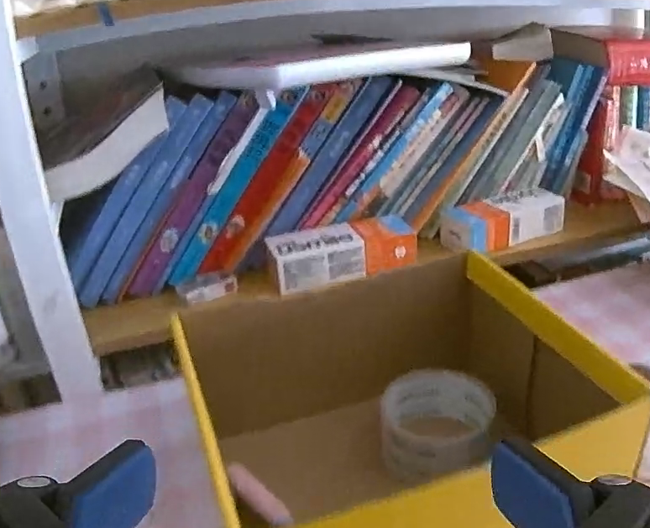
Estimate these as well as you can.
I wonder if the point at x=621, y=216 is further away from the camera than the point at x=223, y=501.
Yes.

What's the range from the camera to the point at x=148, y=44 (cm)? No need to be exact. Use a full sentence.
The camera is separated from the point at x=148, y=44 by 69 cm.

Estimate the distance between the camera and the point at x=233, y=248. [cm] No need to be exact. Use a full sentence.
The image puts the point at x=233, y=248 at a depth of 62 cm.

